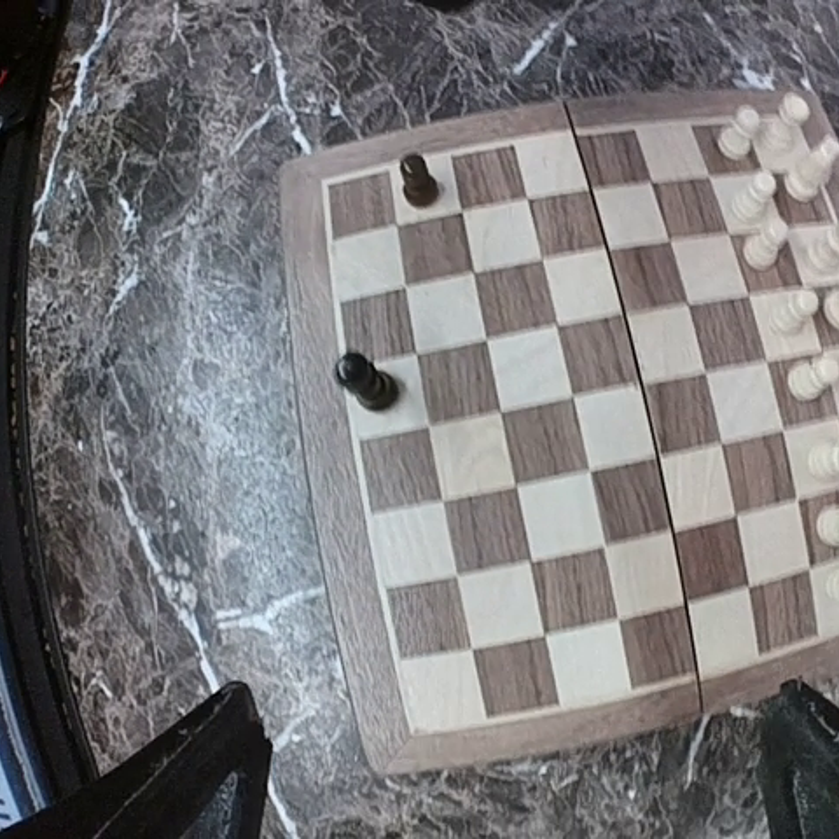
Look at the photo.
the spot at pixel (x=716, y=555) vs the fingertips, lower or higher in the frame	higher
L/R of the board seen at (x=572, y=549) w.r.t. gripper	right
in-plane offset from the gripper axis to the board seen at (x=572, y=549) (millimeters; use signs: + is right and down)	(23, 59)
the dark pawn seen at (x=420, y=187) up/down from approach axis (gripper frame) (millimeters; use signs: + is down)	-73
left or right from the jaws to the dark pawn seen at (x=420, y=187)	left
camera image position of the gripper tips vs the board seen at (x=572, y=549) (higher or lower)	lower
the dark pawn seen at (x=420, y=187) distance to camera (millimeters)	244
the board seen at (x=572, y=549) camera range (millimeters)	233
